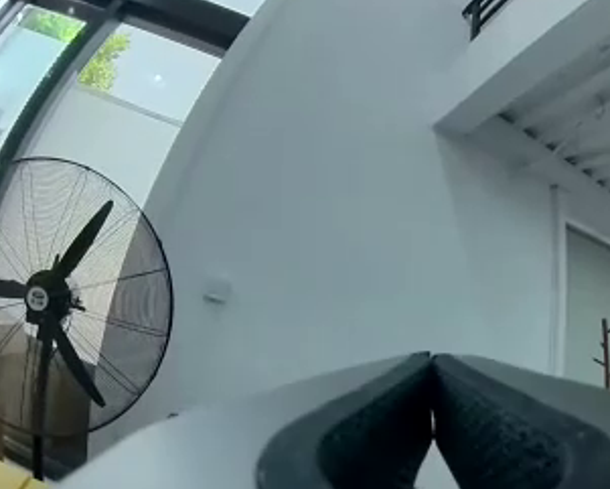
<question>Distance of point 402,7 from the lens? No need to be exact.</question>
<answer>About 1.81 m</answer>
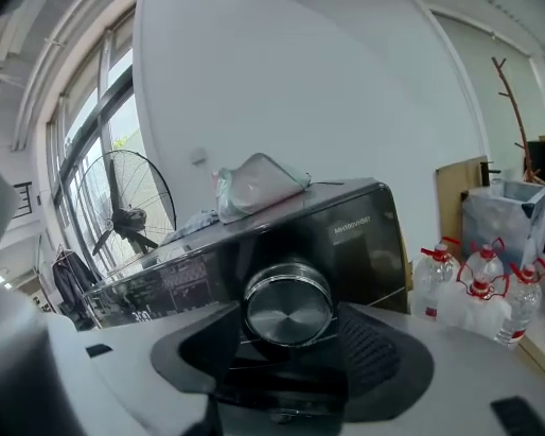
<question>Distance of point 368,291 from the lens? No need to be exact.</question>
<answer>About 0.09 m</answer>
